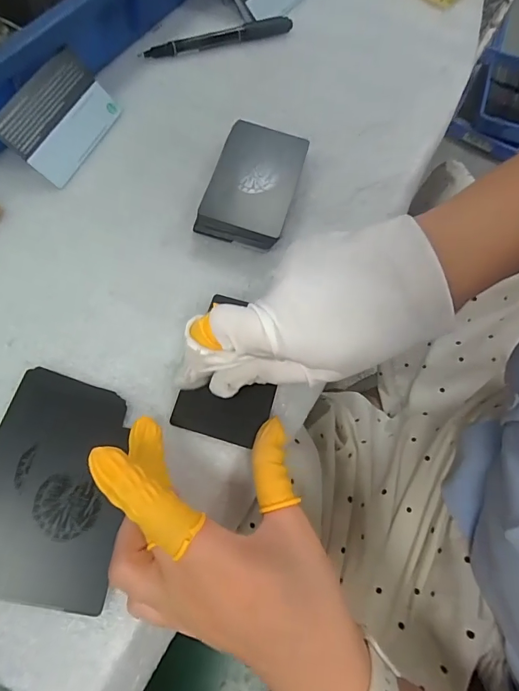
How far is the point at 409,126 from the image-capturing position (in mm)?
330

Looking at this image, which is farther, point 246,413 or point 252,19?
point 252,19

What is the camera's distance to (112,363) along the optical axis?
238 mm

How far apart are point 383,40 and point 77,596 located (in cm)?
47.4

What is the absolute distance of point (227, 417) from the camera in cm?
24.1

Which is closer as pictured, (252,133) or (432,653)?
(252,133)

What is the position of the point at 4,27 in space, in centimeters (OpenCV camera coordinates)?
(-20.8, -26.0, 30.7)

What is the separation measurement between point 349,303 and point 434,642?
279 mm

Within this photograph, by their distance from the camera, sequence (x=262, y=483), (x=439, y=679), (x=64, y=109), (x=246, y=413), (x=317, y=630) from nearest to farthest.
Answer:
(x=317, y=630) → (x=262, y=483) → (x=246, y=413) → (x=64, y=109) → (x=439, y=679)

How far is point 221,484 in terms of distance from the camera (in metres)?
0.229

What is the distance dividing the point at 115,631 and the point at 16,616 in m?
0.046

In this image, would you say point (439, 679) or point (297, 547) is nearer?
point (297, 547)

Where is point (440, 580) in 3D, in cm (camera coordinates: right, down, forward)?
(13.1, 17.1, 31.8)

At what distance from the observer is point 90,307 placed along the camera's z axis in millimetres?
245

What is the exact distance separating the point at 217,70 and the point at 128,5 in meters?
0.077

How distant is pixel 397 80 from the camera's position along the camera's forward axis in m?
0.348

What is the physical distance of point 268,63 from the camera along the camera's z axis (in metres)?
0.333

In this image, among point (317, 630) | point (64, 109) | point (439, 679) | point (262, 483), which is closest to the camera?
point (317, 630)

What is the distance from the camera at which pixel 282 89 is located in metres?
0.333

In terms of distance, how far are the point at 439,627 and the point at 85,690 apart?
0.245m

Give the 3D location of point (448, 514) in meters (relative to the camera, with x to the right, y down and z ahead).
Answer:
(0.140, 0.125, 0.324)

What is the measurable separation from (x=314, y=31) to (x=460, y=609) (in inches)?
18.78

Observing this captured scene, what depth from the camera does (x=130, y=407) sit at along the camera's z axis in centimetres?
23.1
